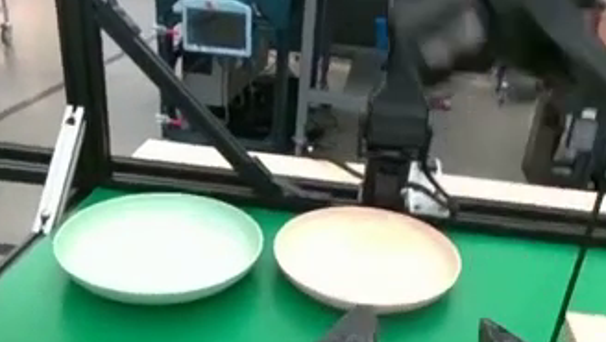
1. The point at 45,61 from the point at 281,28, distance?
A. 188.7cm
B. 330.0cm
A
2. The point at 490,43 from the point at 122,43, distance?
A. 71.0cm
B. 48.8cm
B
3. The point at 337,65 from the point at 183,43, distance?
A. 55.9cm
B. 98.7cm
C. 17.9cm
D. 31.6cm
B
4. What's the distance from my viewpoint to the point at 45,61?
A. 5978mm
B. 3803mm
B
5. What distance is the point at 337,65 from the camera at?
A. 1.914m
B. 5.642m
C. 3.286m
C
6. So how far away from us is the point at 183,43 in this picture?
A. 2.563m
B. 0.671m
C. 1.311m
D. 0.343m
A
